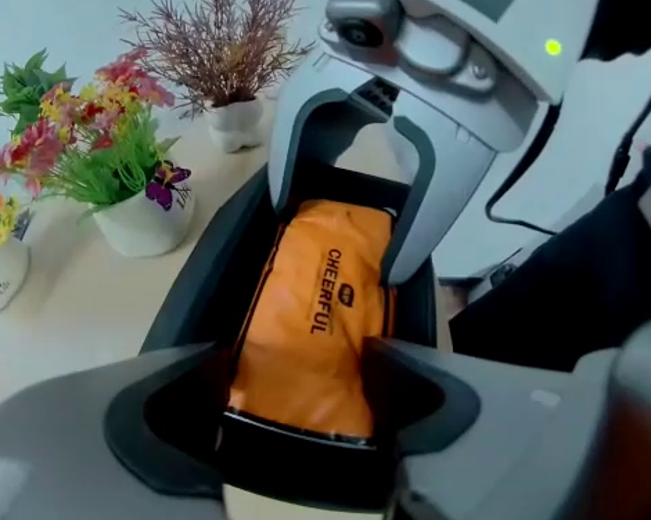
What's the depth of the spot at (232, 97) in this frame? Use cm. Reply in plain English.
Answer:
Looking through the camera, the spot at (232, 97) is about 22.4 cm away.
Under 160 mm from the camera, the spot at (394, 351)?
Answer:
Yep.
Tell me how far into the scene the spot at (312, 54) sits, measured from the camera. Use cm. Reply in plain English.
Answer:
The spot at (312, 54) sits 8.2 cm from the camera.
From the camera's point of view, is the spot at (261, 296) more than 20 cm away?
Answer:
Nope.
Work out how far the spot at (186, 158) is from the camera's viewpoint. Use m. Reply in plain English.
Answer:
In camera coordinates, the spot at (186, 158) has a depth of 0.273 m.
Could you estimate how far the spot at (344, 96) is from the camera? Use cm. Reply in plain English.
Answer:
The camera is separated from the spot at (344, 96) by 8.6 cm.
